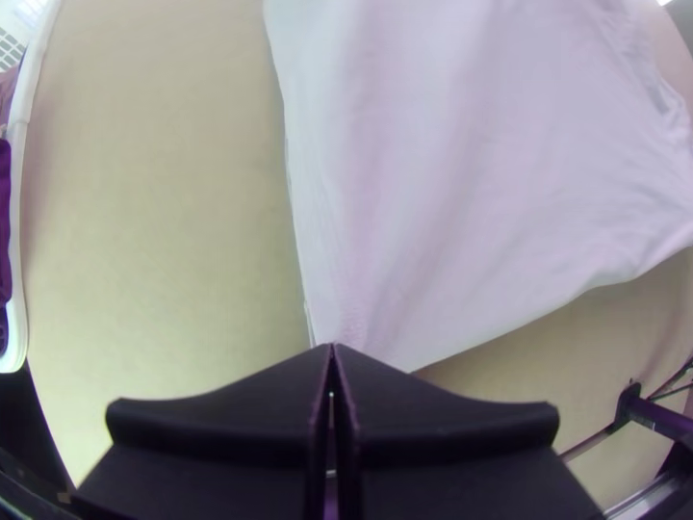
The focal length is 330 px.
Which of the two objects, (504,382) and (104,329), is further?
(504,382)

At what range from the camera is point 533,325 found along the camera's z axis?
23.5cm

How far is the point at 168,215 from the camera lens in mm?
202

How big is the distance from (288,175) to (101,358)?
0.647ft

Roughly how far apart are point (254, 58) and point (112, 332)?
230 millimetres

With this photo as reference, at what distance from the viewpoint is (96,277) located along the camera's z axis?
0.636 feet

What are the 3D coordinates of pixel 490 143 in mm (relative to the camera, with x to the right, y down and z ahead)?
(111, -89, 227)

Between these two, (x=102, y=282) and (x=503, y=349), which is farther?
(x=503, y=349)

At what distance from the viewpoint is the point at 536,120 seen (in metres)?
0.23

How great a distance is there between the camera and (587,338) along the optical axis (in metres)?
0.24

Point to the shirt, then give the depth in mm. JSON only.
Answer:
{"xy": [487, 174], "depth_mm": 226}

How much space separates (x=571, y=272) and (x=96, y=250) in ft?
1.22

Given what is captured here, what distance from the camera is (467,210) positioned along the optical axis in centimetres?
22.2

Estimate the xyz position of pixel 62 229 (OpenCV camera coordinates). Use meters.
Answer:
(-0.223, -0.025, 0.189)

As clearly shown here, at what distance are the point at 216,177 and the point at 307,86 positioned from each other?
9.2 cm

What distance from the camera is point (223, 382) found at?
20.6cm

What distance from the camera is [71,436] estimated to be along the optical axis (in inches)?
7.30
